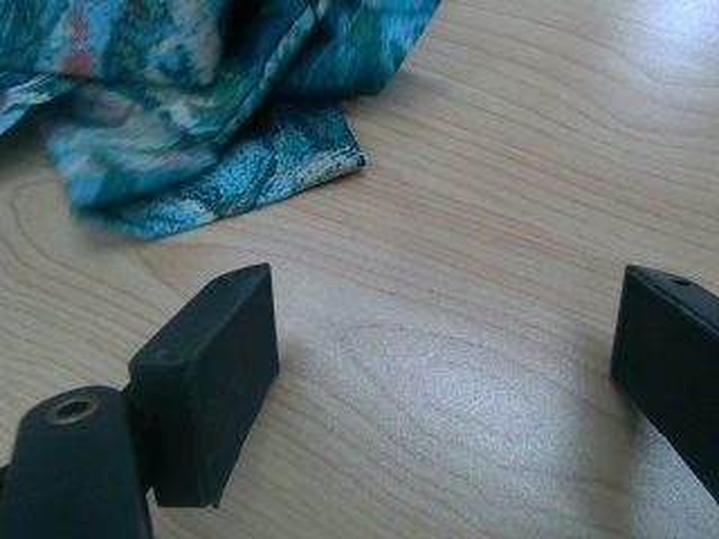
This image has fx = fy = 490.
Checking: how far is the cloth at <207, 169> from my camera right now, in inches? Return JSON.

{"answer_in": 5.3}

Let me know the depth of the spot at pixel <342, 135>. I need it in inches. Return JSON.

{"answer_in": 5.4}

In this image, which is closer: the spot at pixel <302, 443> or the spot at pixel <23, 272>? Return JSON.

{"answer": "spot at pixel <302, 443>"}

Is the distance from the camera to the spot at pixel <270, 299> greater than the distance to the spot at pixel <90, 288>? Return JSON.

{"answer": false}

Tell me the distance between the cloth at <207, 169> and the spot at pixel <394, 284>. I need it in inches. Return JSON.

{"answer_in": 2.4}

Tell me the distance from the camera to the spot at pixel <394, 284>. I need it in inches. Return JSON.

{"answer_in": 4.6}

